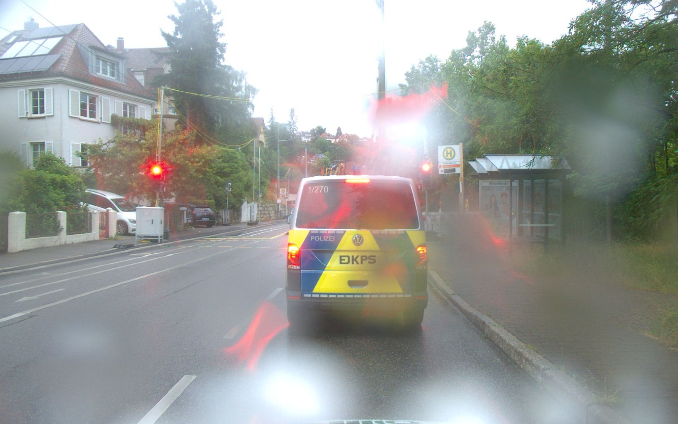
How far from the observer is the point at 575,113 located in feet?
45.4

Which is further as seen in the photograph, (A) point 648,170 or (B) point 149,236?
(B) point 149,236

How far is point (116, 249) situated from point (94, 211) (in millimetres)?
3793

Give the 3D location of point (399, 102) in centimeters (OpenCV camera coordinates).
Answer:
(537, -983, 5578)

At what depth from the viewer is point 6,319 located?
7537 millimetres

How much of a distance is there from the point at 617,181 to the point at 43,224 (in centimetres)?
1847

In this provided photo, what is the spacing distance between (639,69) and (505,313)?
23.2 feet

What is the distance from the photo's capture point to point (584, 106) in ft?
45.5

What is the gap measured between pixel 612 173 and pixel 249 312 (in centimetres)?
1420

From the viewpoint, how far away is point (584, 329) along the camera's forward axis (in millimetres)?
6620

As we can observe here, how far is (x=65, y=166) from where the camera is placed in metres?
30.6

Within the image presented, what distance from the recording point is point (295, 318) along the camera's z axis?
715 centimetres

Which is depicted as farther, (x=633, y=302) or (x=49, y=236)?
(x=49, y=236)

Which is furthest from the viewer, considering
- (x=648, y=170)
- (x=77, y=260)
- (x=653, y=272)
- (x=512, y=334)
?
(x=648, y=170)

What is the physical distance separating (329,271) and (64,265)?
10.3 meters

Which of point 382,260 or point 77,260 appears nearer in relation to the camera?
point 382,260

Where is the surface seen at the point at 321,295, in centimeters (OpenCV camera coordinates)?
(-28, 101, 696)

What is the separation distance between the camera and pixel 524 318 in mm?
7416

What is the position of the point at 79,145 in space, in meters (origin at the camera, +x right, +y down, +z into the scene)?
(-16.14, -3.69, 34.75)

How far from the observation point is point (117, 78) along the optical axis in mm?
38720

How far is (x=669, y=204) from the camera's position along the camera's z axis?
54.5 feet

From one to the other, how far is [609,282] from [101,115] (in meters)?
33.9

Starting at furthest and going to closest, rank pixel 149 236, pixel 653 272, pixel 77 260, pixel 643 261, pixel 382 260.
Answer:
pixel 149 236
pixel 77 260
pixel 643 261
pixel 653 272
pixel 382 260
